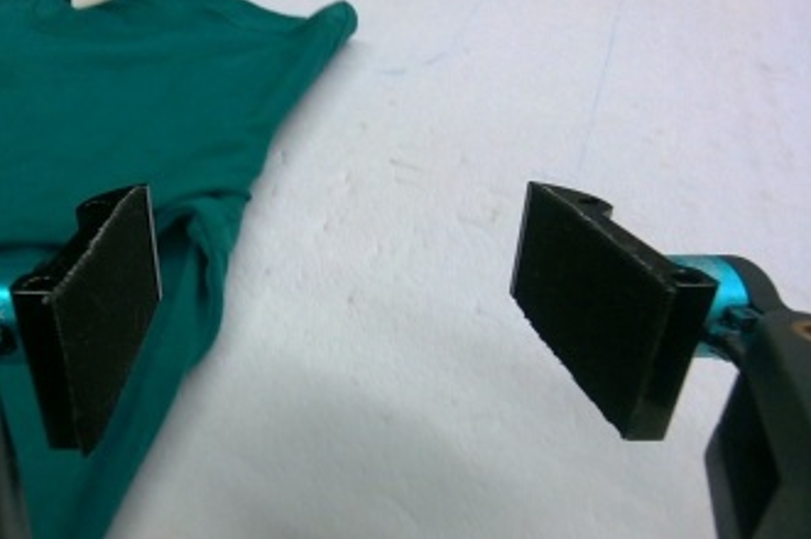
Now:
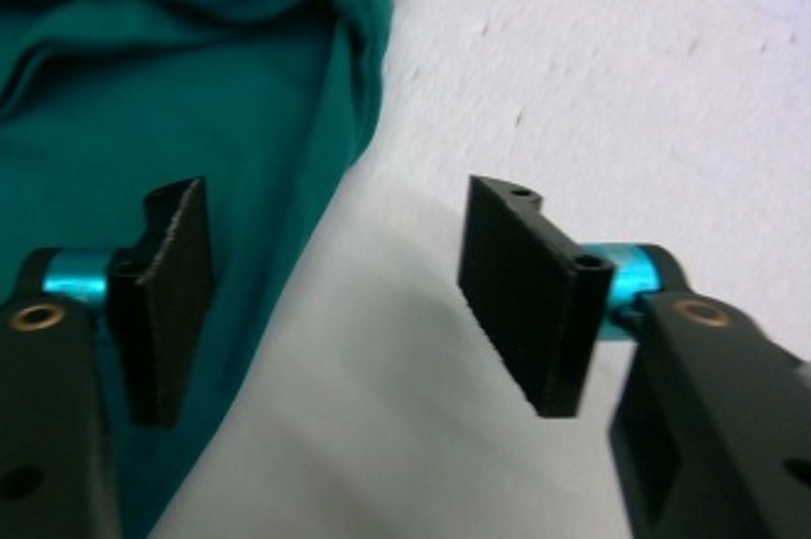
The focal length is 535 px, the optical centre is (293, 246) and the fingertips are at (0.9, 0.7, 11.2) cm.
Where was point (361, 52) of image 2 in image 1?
[205, 267]
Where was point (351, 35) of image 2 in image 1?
[199, 254]
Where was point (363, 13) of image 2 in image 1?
[203, 237]
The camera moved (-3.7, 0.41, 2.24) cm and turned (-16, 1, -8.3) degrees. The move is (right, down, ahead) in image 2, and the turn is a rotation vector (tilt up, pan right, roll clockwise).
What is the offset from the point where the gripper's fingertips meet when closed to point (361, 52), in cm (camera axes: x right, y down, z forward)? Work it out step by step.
Same point in image 1: (205, 267)
Lens distortion: small
With the camera's turn undone = (205, 267) rotated by (16, -1, 8.3) degrees = (201, 101)
Parallax in x = 201 - 361 = -160 px
Pixels from centre = 201 - 293 = -92 px
Depth = (focal length * move right - pixels from centre * move ahead) / parallax = (535 * (-3.7) - (-92) * 2.24) / (-160) = (-1979.5 - (-206.08)) / (-160) = -1773.42 / (-160) = 11.1 cm
Right of the camera = (x - centre x) * depth / focal length = (361 - 293) * 11.1 / 535 = 1.4 cm
Down from the camera = (y - centre y) * depth / focal length = (52 - 246) * 11.1 / 535 = -4.0 cm
From the fingertips = (right, down, depth) - fingertips = (1.4, -4.0, 11.1) - (0.9, 0.7, 11.2) = (0.5, -4.7, -0.1) cm
Between the fingers? no
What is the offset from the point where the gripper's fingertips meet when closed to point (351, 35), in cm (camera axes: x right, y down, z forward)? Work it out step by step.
Same point in image 1: (199, 254)
Lens distortion: small
With the camera's turn undone = (199, 254) rotated by (16, -1, 8.3) degrees = (196, 86)
Parallax in x = 196 - 351 = -155 px
Pixels from centre = 196 - 293 = -97 px
Depth = (focal length * move right - pixels from centre * move ahead) / parallax = (535 * (-3.7) - (-97) * 2.24) / (-155) = (-1979.5 - (-217.28)) / (-155) = -1762.22 / (-155) = 11.4 cm
Right of the camera = (x - centre x) * depth / focal length = (351 - 293) * 11.4 / 535 = 1.2 cm
Down from the camera = (y - centre y) * depth / focal length = (35 - 246) * 11.4 / 535 = -4.5 cm
From the fingertips = (right, down, depth) - fingertips = (1.2, -4.5, 11.4) - (0.9, 0.7, 11.2) = (0.3, -5.2, 0.2) cm
Between the fingers? no
